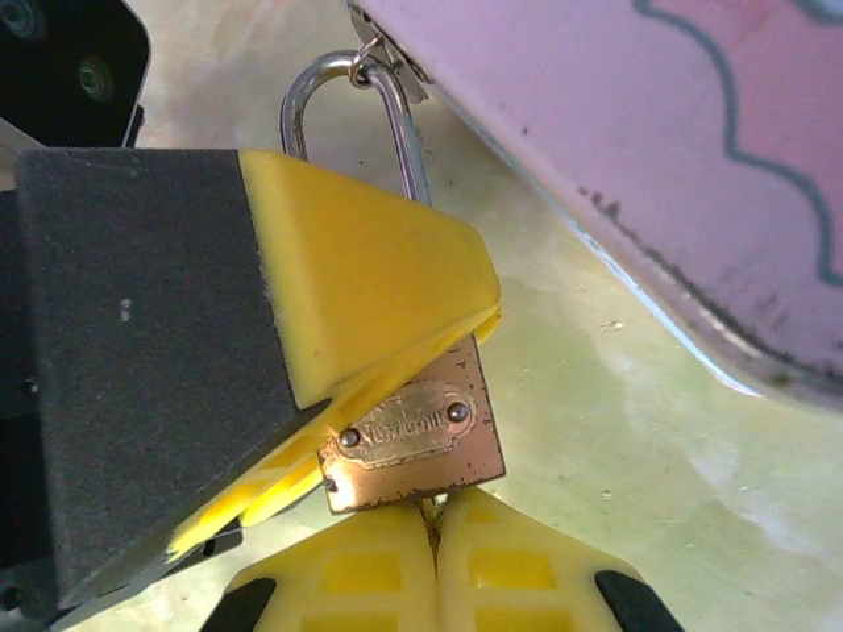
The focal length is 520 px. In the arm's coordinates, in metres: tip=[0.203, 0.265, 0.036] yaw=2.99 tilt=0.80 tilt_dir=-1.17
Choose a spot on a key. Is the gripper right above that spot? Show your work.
Key: pixel (430, 504)
Going straight down, the gripper lands at: (487, 501)
Gap right in the image ≈ 0.004 m
Gap up in the image ≈ 0.004 m
Image right, in the arm's axes = (cos(yaw), sin(yaw)) = (cos(2.99), sin(2.99)) = (-0.989, 0.151)
Image up, in the arm's axes = (-sin(yaw), cos(yaw)) = (-0.151, -0.989)
Move = gap right × image right + gap up × image up = 0.004 × (-0.989, 0.151) + 0.004 × (-0.151, -0.989) = (-0.005, -0.003) m
Goal = tip + move = (0.203, 0.265) + (-0.005, -0.003) = (0.198, 0.262) m
Length of the move = √((-0.005)² + (-0.003)²) = 0.006 m
Lined up (within 0.02 m)? 0.006 < 0.02, so yes
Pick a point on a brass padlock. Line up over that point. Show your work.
Brass padlock: pixel (415, 428)
Going straight down, the gripper lands at: (487, 501)
Gap right in the image ≈ 0.005 m (as if seen from straight overhead; perspective puts the point's pixel left of the landing spot)
Gap up in the image ≈ 0.016 m
Image right, in the arm's axes = (cos(yaw), sin(yaw)) = (cos(2.99), sin(2.99)) = (-0.989, 0.151)
Image up, in the arm's axes = (-sin(yaw), cos(yaw)) = (-0.151, -0.989)
Move = gap right × image right + gap up × image up = 0.005 × (-0.989, 0.151) + 0.016 × (-0.151, -0.989) = (-0.007, -0.015) m
Goal = tip + move = (0.203, 0.265) + (-0.007, -0.015) = (0.196, 0.250) m
Length of the move = √((-0.007)² + (-0.015)²) = 0.017 m
Lined up already (within 0.02 m)? 0.017 < 0.02, so yes
